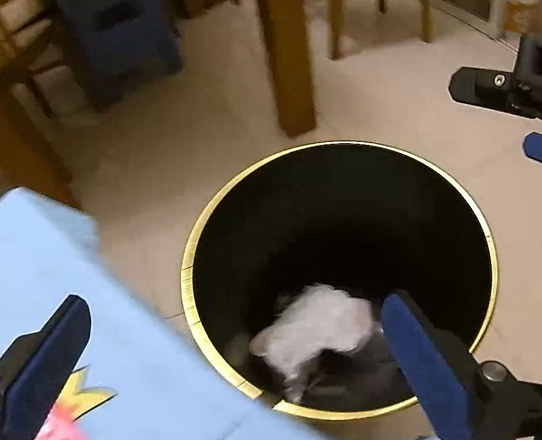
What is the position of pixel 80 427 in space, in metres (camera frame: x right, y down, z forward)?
(-0.109, 0.128, 0.167)

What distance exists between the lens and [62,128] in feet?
4.10

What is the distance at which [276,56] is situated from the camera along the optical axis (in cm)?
78.3

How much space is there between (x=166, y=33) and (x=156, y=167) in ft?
1.94

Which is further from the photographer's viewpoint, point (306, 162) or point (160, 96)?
point (160, 96)

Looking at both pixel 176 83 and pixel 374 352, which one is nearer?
pixel 374 352

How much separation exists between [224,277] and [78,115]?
4.335ft

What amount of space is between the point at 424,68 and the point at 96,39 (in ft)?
3.92

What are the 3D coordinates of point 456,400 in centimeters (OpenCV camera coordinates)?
(4.2, 4.0, 6.4)

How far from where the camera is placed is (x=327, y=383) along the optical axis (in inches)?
14.56

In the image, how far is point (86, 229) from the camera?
349 millimetres

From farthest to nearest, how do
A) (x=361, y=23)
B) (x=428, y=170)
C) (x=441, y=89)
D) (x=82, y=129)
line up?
(x=361, y=23) > (x=82, y=129) > (x=441, y=89) > (x=428, y=170)

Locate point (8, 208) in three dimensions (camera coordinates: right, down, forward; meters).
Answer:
(-0.264, -0.008, 0.292)

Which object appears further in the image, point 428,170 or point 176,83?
point 176,83

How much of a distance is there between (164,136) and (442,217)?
3.204 feet

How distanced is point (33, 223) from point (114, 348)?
161mm

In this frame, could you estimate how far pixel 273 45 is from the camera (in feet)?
2.54

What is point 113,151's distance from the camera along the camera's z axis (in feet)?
3.58

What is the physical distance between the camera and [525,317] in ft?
1.95

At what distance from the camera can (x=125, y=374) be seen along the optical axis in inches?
7.41

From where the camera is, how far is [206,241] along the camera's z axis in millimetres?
288

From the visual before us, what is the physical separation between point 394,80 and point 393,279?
93.6 centimetres

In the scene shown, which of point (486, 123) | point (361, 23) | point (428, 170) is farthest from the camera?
point (361, 23)
